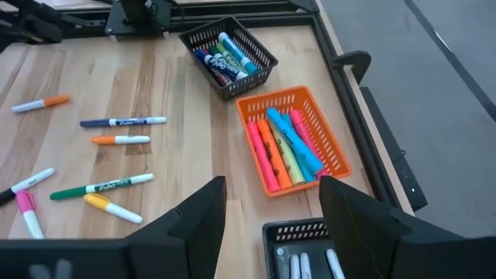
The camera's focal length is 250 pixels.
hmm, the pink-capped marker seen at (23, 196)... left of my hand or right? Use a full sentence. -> To line up with the pink-capped marker seen at (23, 196), the gripper must shift left.
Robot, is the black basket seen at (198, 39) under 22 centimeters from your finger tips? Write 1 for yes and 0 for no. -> 0
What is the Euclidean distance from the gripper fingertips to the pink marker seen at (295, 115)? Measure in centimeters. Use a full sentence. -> Distance from the claw tips to the pink marker seen at (295, 115) is estimated at 29.8 centimeters.
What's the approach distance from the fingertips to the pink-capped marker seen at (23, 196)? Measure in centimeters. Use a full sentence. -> The axial distance from the jaws to the pink-capped marker seen at (23, 196) is 19.0 centimeters.
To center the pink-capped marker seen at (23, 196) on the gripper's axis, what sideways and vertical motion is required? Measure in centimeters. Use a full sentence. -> The alignment correction needed for the pink-capped marker seen at (23, 196) in the end effector's frame is 31.4 centimeters to the left and 13.2 centimeters down.
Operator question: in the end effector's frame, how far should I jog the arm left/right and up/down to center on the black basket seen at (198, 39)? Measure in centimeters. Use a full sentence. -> Aligning the claw with the black basket seen at (198, 39) in the gripper's frame takes 10.5 centimeters to the left and 6.8 centimeters up.
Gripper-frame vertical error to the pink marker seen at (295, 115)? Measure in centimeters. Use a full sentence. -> The up/down offset of the pink marker seen at (295, 115) from the tool axis, in the tool frame, is 4.6 centimeters down.
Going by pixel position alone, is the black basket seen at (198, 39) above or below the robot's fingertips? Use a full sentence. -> In the photo, the black basket seen at (198, 39) is above the robot's fingertips.
